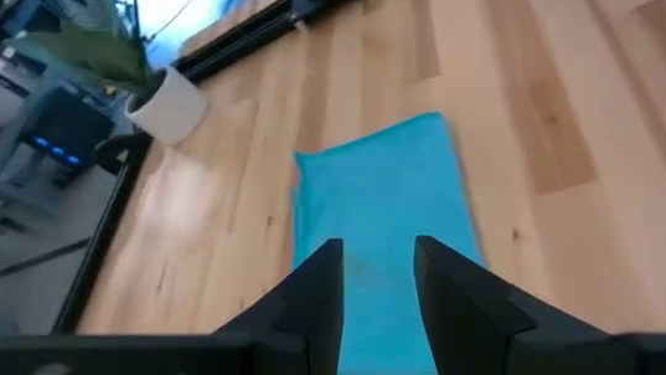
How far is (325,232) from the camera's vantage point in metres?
0.34

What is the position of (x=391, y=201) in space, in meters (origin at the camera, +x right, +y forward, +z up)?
(0.047, 0.323, -0.011)

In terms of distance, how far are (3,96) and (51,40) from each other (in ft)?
7.90

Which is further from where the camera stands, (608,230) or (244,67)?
(244,67)

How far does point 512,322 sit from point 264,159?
40.7cm

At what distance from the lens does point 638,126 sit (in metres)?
0.25

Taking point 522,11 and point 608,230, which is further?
point 522,11

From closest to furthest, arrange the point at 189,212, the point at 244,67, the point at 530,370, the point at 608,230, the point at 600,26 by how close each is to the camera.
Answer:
the point at 530,370 < the point at 608,230 < the point at 600,26 < the point at 189,212 < the point at 244,67

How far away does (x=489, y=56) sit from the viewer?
1.149 ft

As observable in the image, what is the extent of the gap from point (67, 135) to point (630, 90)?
262.2 centimetres

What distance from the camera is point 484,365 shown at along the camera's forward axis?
0.07m

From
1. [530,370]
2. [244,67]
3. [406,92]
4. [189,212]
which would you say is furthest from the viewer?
[244,67]

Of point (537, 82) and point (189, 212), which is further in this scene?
point (189, 212)

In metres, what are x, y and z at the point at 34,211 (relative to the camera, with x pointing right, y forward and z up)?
(-1.779, 2.396, -0.144)

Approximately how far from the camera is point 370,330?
0.27 m

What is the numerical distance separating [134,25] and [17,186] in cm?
226.0

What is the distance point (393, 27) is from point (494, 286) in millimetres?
425

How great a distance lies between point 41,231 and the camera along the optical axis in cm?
243.1

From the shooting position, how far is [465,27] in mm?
386

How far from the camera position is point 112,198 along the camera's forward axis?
58.0 centimetres

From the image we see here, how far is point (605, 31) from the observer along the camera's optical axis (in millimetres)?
300

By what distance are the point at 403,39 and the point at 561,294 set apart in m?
0.30

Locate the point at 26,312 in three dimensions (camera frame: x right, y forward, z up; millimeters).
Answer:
(-1554, 2043, -632)
